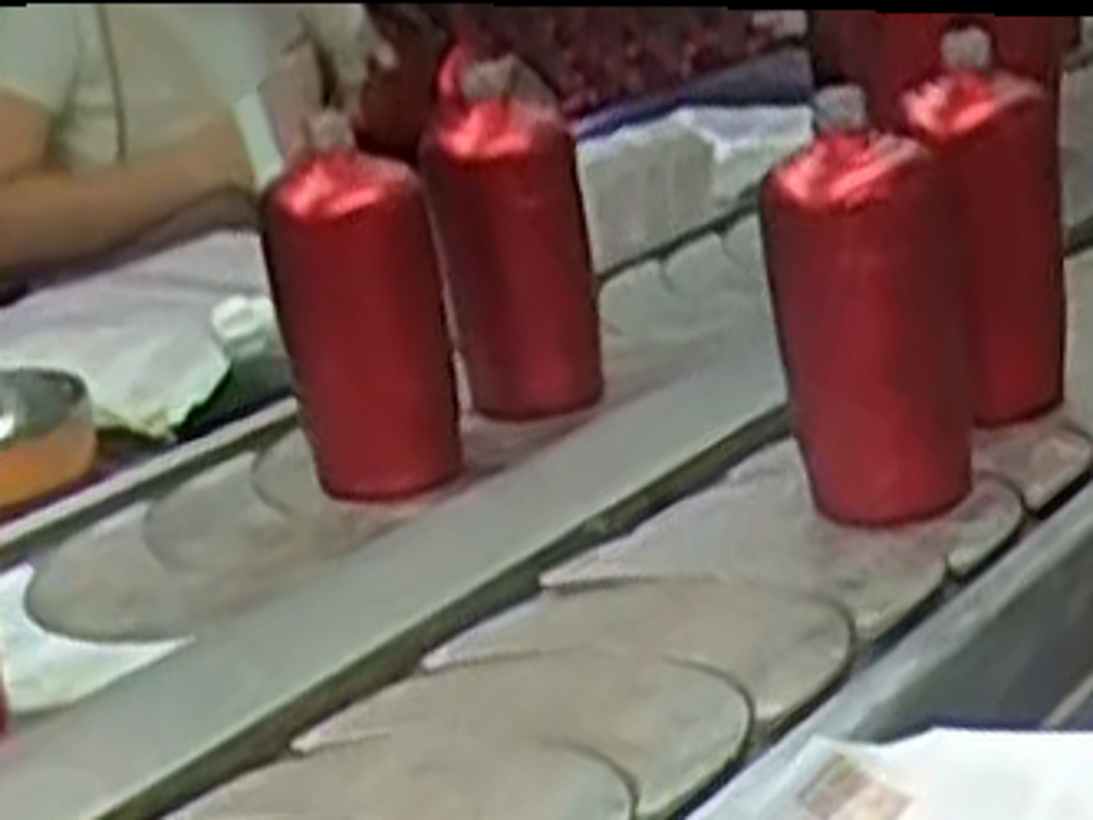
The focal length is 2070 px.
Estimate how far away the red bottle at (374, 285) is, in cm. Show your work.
Edges: (321, 113), (399, 502)
True size ≈ 21.4 cm
Apparent size = √((399 − 321)² + (502 − 113)²) = 397 px
Depth = focal length × true size ÷ apparent size = 2070 × 21.4 ÷ 397 = 111.6 cm
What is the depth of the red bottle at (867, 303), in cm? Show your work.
Edges: (840, 130), (900, 526)
True size ≈ 19.6 cm
Apparent size = √((900 − 840)² + (526 − 130)²) = 401 px
Depth = focal length × true size ÷ apparent size = 2070 × 19.6 ÷ 401 = 101.2 cm
